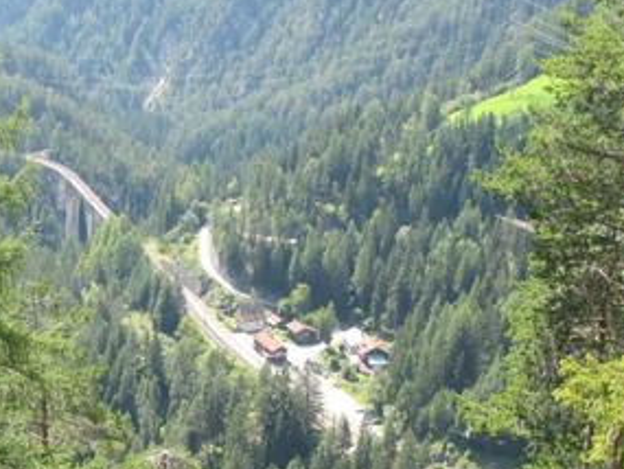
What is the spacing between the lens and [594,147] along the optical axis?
11932 millimetres

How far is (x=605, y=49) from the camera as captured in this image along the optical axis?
433 inches

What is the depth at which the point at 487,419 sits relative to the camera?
559 inches

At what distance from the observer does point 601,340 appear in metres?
14.1

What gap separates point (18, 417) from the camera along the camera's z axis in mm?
14732

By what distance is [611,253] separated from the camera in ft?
42.0

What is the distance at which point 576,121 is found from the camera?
41.1 ft

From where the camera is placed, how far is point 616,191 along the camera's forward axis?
1207 centimetres

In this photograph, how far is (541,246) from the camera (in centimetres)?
1341
